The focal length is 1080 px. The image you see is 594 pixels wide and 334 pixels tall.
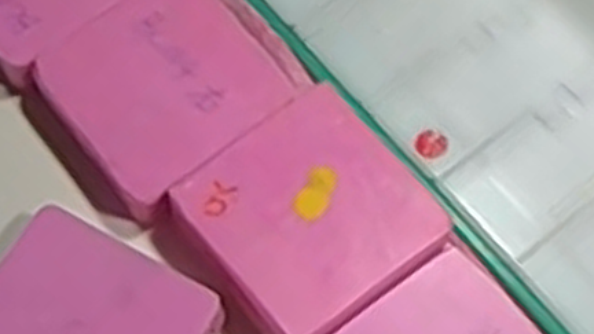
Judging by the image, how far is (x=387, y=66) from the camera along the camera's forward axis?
38.8 cm

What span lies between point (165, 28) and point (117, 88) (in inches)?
1.09

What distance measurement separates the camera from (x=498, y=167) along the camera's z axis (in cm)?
37.6

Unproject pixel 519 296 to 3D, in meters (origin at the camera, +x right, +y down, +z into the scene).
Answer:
(0.071, 0.041, 0.350)

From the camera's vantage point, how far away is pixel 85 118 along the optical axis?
363 millimetres

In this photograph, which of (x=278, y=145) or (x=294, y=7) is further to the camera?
(x=294, y=7)

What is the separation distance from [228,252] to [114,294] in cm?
3.8

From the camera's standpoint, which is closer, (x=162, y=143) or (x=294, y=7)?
(x=162, y=143)

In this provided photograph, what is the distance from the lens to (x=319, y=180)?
35.0 cm

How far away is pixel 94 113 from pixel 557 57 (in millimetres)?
166

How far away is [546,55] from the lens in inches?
15.49

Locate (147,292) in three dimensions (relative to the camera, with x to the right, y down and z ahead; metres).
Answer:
(-0.047, 0.039, 0.339)

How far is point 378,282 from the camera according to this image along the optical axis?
1.116ft

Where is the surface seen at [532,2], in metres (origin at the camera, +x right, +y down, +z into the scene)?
(0.086, -0.060, 0.402)

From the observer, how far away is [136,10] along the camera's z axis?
0.376 m

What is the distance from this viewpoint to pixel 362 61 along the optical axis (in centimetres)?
38.9

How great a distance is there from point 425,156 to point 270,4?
8.1cm

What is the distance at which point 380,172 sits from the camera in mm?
354

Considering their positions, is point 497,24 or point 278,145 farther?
point 497,24

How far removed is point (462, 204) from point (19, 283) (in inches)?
5.85

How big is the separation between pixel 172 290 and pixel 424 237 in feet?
0.267
